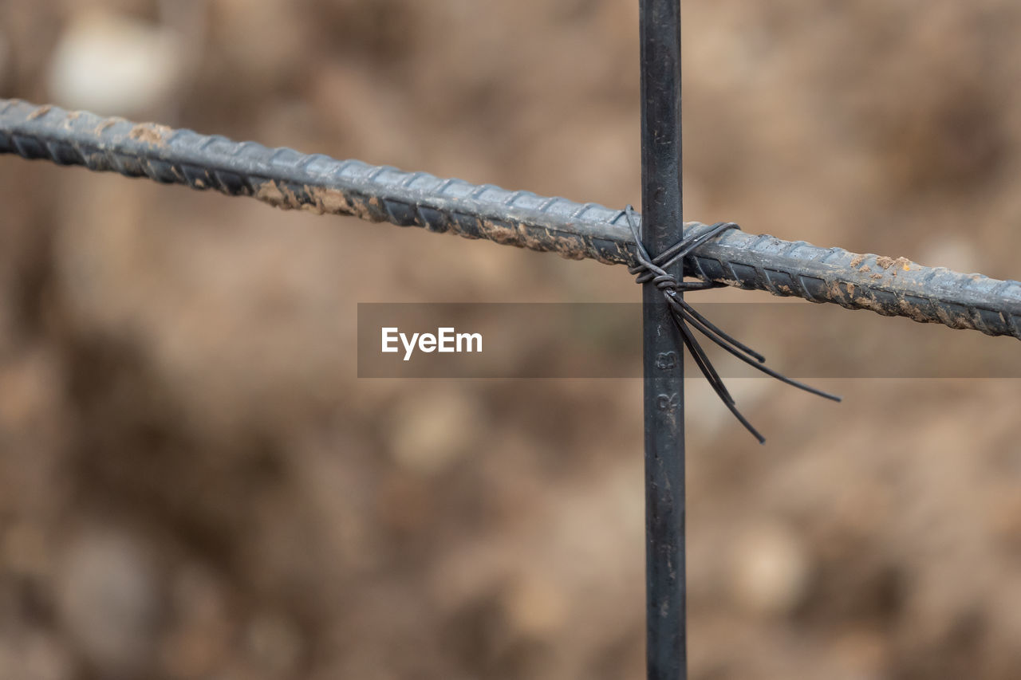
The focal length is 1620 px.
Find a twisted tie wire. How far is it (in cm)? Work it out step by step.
Pixel: (697, 320)
Endpoints: (628, 206), (765, 440)
Span in pixels = √((765 - 628)² + (440 - 206)²) = 271 px
Actual span ≈ 7.0 cm
Depth = focal length · actual span / span in pixels = 1620 · 7.0 / 271 = 41.8 cm
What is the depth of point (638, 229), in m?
0.420
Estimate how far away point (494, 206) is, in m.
0.433
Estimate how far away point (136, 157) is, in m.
0.468
